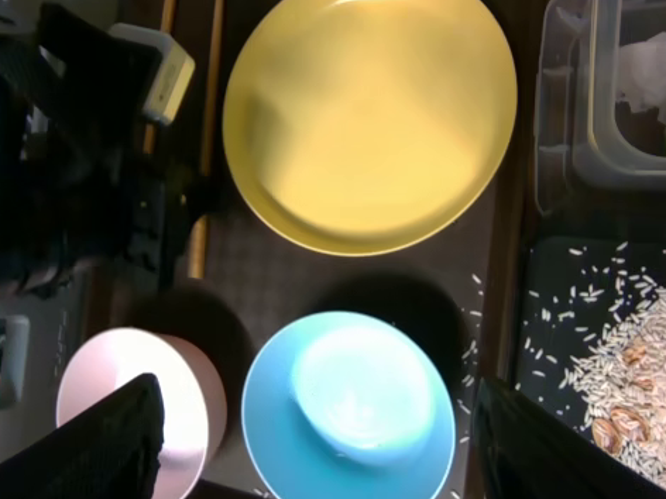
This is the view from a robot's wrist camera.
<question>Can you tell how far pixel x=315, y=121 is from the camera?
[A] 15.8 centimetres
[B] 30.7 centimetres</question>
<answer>[B] 30.7 centimetres</answer>
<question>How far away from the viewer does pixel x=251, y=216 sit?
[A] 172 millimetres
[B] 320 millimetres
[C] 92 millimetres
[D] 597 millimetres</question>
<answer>[B] 320 millimetres</answer>
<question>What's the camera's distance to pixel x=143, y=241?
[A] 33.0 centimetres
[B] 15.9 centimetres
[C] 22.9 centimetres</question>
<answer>[C] 22.9 centimetres</answer>
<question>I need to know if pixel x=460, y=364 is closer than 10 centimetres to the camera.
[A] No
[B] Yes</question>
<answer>[A] No</answer>
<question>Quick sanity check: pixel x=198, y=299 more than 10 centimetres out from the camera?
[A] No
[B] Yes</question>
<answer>[B] Yes</answer>
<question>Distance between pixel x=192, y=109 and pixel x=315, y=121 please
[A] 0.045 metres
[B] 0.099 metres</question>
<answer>[B] 0.099 metres</answer>
